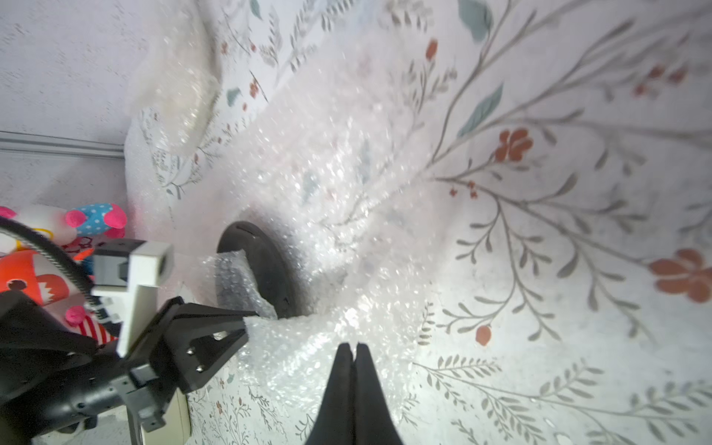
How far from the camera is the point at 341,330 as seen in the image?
0.192m

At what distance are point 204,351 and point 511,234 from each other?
264mm

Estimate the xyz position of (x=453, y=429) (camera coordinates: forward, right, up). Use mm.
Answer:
(155, 60, -118)

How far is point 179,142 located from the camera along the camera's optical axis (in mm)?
318

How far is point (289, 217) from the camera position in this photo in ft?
0.783

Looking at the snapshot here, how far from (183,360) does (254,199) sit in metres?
0.154

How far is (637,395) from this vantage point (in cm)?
10.5

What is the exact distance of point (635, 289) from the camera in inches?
4.04

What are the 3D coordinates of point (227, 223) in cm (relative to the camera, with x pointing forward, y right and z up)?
(32.0, -16.6, -0.1)

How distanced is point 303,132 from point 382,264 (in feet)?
0.415

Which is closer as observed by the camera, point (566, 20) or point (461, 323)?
point (566, 20)

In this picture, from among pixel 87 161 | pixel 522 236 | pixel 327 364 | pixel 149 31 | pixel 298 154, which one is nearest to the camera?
pixel 522 236

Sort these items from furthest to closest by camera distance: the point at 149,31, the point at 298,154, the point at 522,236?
the point at 149,31 → the point at 298,154 → the point at 522,236

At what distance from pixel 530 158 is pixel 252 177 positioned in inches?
9.92

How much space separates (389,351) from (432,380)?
0.102ft

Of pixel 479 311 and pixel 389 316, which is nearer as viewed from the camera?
pixel 479 311

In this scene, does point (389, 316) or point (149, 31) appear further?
point (149, 31)

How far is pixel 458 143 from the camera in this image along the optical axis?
5.45 inches

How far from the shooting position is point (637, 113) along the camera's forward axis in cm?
9.7

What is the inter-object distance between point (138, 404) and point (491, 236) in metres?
0.288

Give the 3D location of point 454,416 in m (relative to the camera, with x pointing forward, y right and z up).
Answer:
(0.155, 0.060, -0.110)

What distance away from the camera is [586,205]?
109 mm

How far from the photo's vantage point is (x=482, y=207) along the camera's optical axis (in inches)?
5.28
